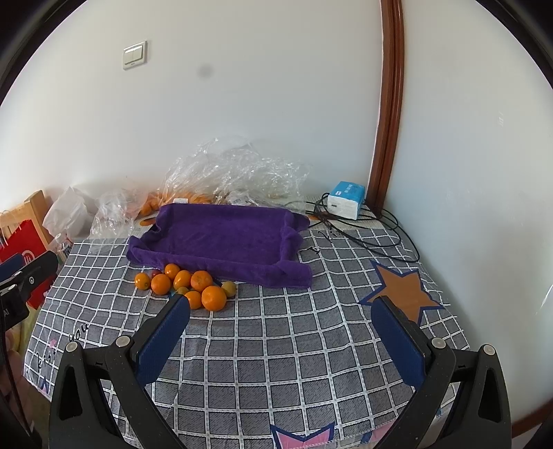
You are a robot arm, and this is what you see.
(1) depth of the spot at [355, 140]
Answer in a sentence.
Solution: The spot at [355, 140] sits about 24.3 in away.
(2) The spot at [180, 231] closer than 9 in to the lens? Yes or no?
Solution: No
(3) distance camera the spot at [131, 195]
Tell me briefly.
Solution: Around 20.4 in.
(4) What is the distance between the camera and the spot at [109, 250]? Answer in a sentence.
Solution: It's roughly 16.1 in from the lens.
